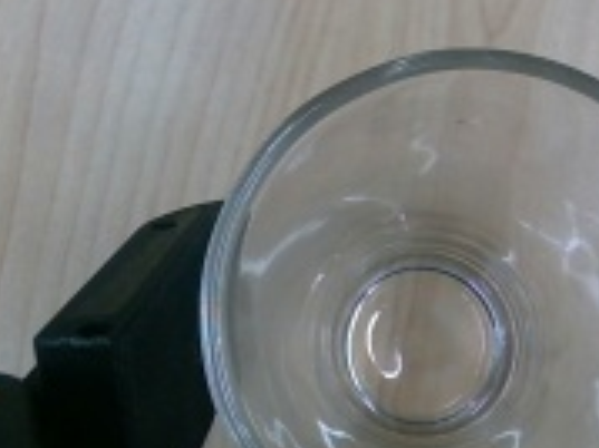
### Could you estimate how far point (189, 61) is from the camera in centimetres? Leave out the unit.
21.0

### Estimate the camera's range to point (48, 41). Report lengths in centimetres. Leave out the unit.
21.5

### Out of point (232, 91) and point (440, 379), which one is the farther away?
point (232, 91)

### For this image, determine the depth of point (31, 252). Report lengths in centimetres. Leave out the unit.
20.3

### What is the distance between the camera and point (192, 188) in centimetres? Leave out the unit.
20.2

### depth from camera for point (28, 148)
Report lengths in centimetres. Leave out the unit.
20.9

### Determine the distance from point (189, 61) to point (48, 41). Report lengths in centimetres. Leave out the unit.
4.0

### how far is it point (28, 148) to point (31, 252)
Report lengths in centimetres. Leave out the unit.
2.9

